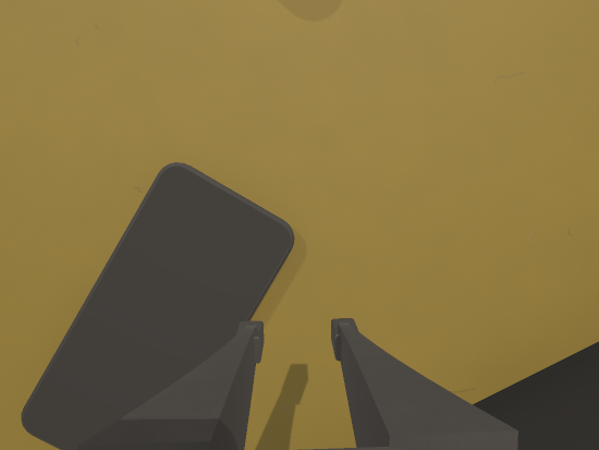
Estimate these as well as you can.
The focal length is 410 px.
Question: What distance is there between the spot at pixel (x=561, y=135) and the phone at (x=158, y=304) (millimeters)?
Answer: 230 millimetres

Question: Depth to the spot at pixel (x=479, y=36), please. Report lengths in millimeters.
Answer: 214 millimetres

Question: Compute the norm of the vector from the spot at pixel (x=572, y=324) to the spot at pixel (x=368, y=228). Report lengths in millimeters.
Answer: 127 millimetres

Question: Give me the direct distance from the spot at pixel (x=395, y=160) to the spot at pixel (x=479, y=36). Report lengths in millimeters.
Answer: 78 millimetres

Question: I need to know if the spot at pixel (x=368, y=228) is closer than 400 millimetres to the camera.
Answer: Yes

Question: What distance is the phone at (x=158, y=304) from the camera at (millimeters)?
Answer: 211 millimetres

